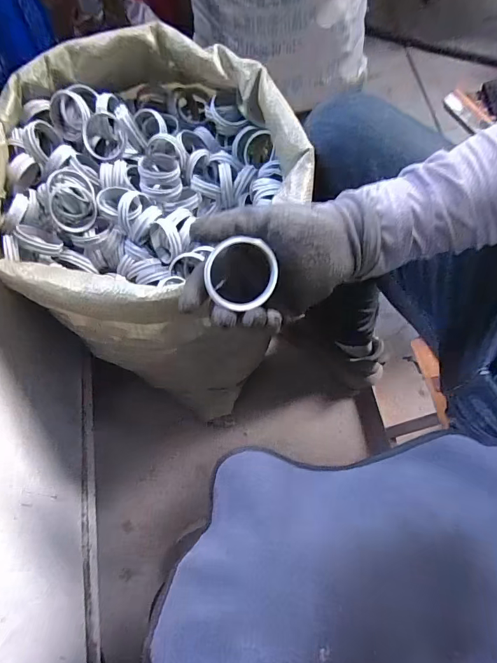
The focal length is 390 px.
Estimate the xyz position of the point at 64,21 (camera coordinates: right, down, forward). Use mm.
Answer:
(-420, -688, 954)

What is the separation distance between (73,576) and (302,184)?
643 millimetres

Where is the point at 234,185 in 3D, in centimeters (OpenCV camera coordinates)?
(-2.1, -19.9, 57.4)

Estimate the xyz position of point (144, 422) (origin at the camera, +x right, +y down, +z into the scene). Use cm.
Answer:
(-21.6, 19.3, 76.6)

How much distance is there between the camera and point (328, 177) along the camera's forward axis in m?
0.482

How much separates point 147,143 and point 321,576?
589mm

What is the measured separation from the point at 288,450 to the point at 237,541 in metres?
0.535

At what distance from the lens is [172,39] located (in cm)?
56.8

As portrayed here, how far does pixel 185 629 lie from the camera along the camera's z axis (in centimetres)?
24.9

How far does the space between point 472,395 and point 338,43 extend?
904mm

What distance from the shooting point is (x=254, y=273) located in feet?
1.149

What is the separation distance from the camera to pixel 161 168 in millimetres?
604

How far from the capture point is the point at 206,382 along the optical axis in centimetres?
72.6

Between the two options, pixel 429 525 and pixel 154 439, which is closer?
pixel 429 525

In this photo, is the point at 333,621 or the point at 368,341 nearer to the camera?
the point at 333,621

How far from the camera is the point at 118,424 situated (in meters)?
0.751

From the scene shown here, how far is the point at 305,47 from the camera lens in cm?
95.2

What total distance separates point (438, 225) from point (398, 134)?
0.590ft

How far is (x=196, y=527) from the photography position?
667 mm

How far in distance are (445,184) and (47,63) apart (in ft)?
1.783

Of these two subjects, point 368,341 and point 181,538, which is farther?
point 368,341

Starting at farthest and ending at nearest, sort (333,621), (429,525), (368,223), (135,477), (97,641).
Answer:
(135,477) → (97,641) → (368,223) → (429,525) → (333,621)

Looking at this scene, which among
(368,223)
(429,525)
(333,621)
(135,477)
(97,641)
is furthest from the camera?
(135,477)
